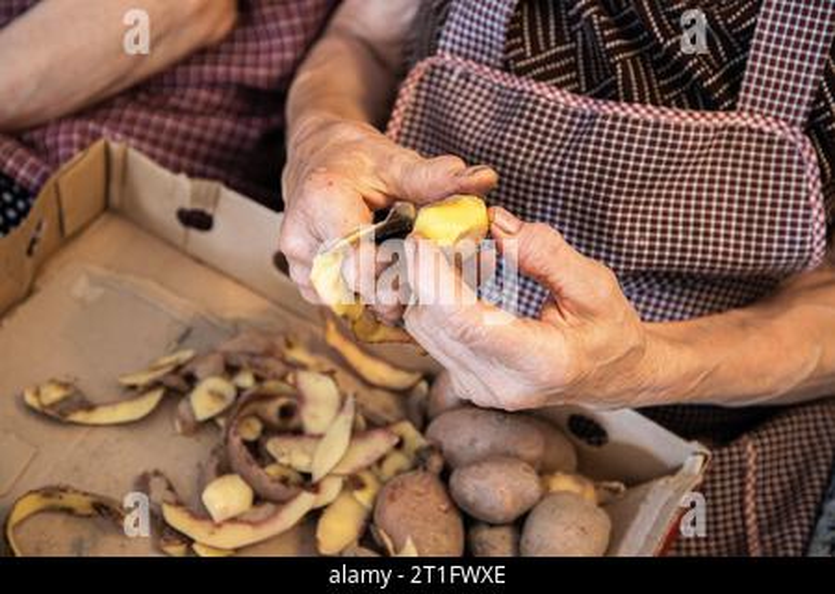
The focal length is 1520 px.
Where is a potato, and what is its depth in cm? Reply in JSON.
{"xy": [485, 437], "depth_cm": 89.2}
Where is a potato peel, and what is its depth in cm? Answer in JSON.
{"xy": [240, 524], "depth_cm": 86.1}
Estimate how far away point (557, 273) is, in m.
0.734
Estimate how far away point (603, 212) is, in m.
0.864
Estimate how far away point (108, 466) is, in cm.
88.4
